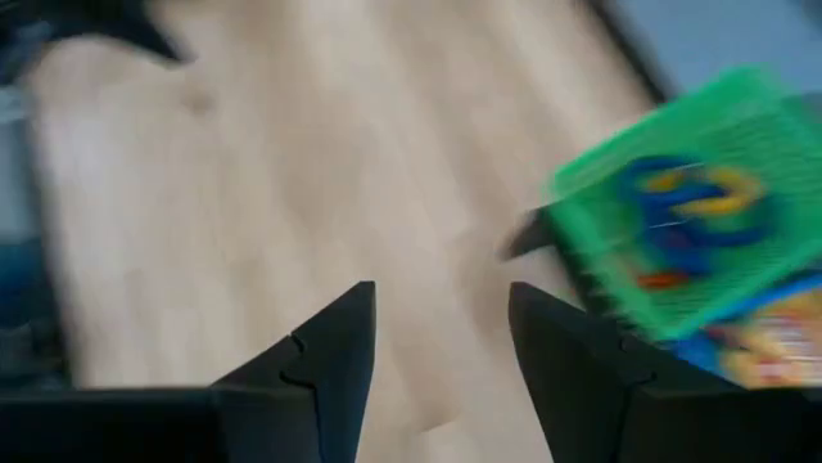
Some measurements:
Find the gripper displacement, left-right and up-down in the camera view, that aligns it with the green basket near [735, 122]. I need it in inches.
Right: 9.5 inches / up: 0.8 inches
Camera distance of the green basket near [735, 122] in inches?
12.6 inches
